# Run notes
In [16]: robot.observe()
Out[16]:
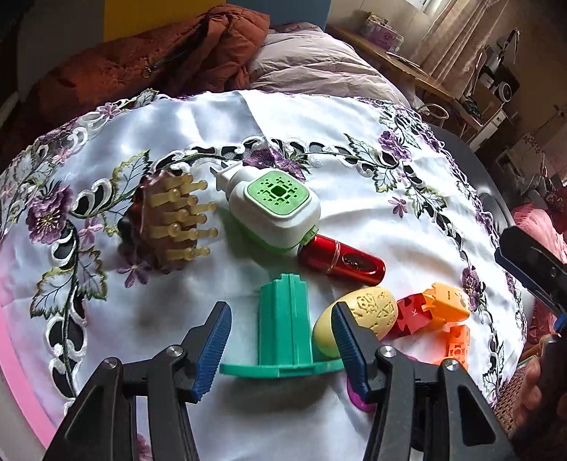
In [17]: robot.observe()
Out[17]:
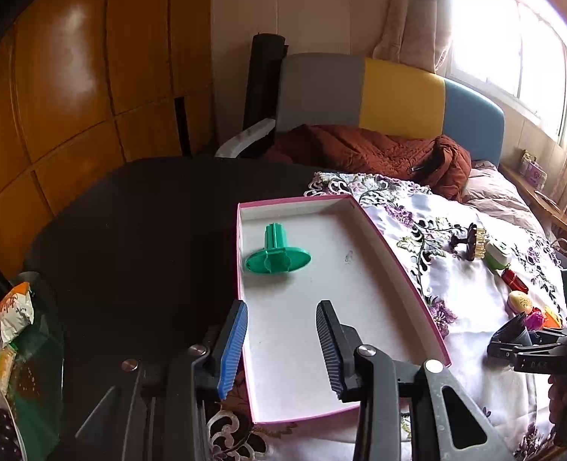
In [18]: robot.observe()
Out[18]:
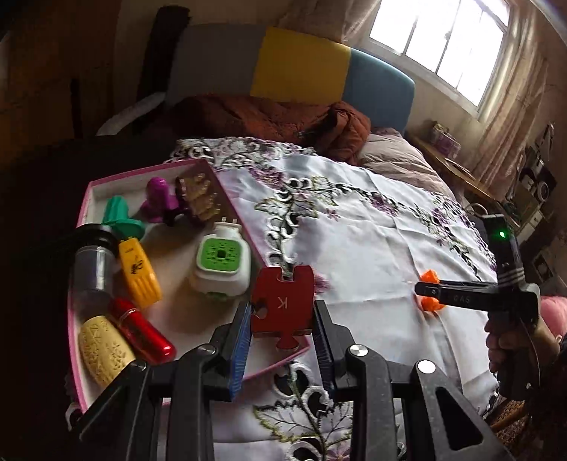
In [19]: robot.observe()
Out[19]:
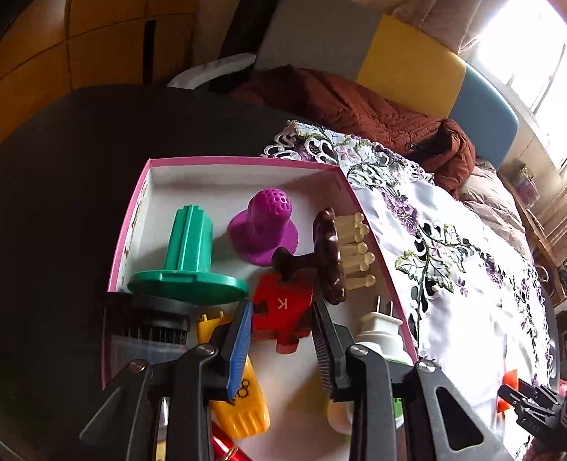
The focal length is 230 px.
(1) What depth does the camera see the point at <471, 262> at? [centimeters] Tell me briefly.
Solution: Approximately 25.1 centimetres.
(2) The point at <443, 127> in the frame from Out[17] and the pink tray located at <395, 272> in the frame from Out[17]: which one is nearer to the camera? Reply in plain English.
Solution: The pink tray located at <395, 272> in the frame from Out[17], it seems.
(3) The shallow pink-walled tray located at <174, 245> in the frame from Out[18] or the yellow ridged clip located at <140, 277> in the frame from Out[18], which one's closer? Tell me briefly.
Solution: The yellow ridged clip.
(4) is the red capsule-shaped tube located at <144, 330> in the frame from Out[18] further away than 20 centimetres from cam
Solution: No.
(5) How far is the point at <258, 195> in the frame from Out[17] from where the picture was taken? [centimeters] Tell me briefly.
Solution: Approximately 43.1 centimetres.
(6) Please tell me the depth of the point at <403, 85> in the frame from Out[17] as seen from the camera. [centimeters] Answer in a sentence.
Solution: I'd say 74.7 centimetres.
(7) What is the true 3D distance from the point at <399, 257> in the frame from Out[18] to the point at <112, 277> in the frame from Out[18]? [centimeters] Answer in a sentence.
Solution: They're about 36.6 centimetres apart.
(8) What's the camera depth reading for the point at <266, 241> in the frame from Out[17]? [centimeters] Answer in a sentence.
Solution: The camera is 28.2 centimetres from the point at <266, 241> in the frame from Out[17].
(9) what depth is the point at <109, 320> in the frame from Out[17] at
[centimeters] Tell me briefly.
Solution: Estimated at 21.8 centimetres.
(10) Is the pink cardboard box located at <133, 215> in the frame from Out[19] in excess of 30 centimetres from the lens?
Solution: No.
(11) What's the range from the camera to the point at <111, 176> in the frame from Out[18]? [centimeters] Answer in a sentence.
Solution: Its depth is about 25.6 centimetres.
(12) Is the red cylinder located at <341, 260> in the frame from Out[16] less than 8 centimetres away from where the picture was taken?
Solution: No.
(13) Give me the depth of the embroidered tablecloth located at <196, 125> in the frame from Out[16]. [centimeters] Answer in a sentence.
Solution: It's 21.5 centimetres away.
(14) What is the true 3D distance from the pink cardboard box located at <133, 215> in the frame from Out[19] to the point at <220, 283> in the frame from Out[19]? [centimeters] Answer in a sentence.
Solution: It comes to 9.3 centimetres.
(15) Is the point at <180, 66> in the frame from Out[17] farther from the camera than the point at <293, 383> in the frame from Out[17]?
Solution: Yes.
